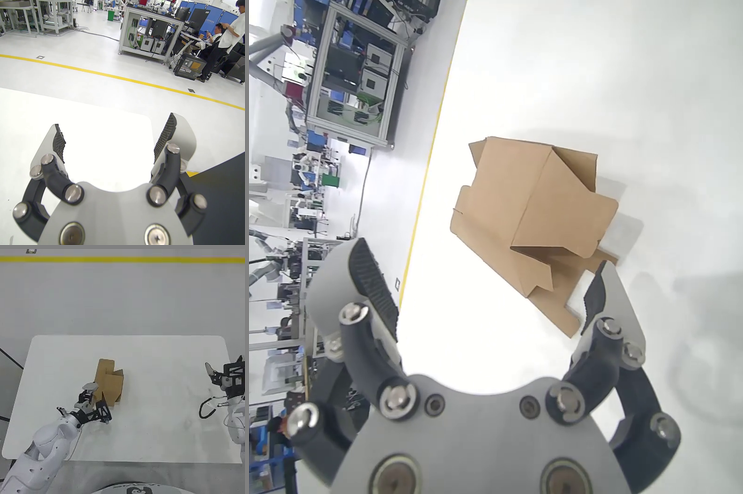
* **less depth (the carton at x=535, y=210 vs point x=443, y=358):** carton at x=535, y=210
* **point x=439, y=32 depth (from camera) (inches):** 76.7
* **point x=472, y=357 camera depth (inches):** 11.4
* **nearer of point x=265, y=450 and point x=642, y=134:** point x=642, y=134
